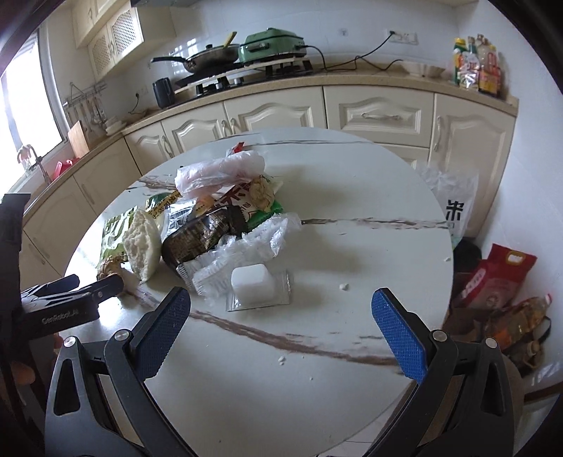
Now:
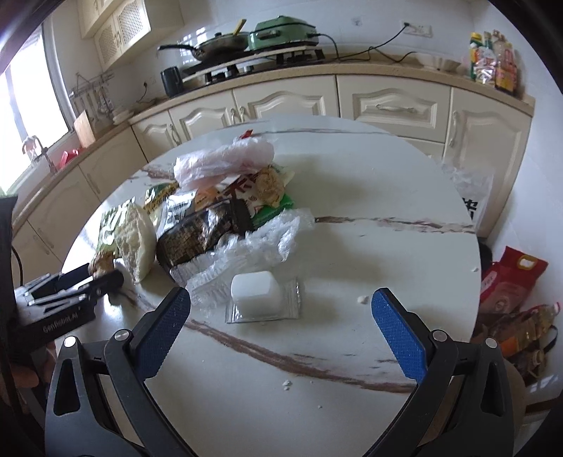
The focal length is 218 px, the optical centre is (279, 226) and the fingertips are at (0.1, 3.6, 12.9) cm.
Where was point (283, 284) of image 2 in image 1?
[276, 275]
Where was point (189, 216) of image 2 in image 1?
[191, 220]
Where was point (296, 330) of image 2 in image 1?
[287, 313]
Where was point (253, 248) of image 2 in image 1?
[249, 246]
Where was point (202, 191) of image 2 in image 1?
[201, 200]
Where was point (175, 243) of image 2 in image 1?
[179, 244]
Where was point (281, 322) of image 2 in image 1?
[274, 308]
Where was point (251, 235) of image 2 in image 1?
[247, 235]
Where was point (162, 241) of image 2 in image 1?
[167, 243]
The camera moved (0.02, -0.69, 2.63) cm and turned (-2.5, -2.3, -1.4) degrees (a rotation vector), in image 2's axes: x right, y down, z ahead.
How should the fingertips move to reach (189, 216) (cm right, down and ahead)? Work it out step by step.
Same point in image 1: (191, 220)
Lens distortion: small
With the camera's turn undone = (191, 220) rotated by (2.5, 2.3, 1.4) degrees = (201, 209)
Disparity in x = 201 - 189 = 12 px
Pixels from centre = 201 - 279 = -78 px
Depth = (focal length * move right - pixels from centre * move ahead) / disparity = (218 * 0.02 - (-78) * 2.63) / 12 = (4.36 - (-205.14)) / 12 = 209.5 / 12 = 17.5 cm
Right of the camera ~ -7.6 cm
Down from the camera ~ -0.9 cm
Offset = (right, down, depth) - fingertips = (-7.6, -0.9, 17.5) - (0.1, 3.6, 12.9) = (-7.7, -4.5, 4.6) cm
Is that point where the fingertips would close? no
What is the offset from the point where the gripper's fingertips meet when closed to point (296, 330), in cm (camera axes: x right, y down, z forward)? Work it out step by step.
Same point in image 1: (287, 313)
Lens distortion: too large to triangulate
Depth by eye ~ 12.0 cm
Right of the camera ~ 1.0 cm
Down from the camera ~ 6.3 cm
Offset = (right, down, depth) - fingertips = (1.0, 6.3, 12.0) - (0.1, 3.6, 12.9) = (0.9, 2.7, -0.9) cm
Is that point where the fingertips would close? no
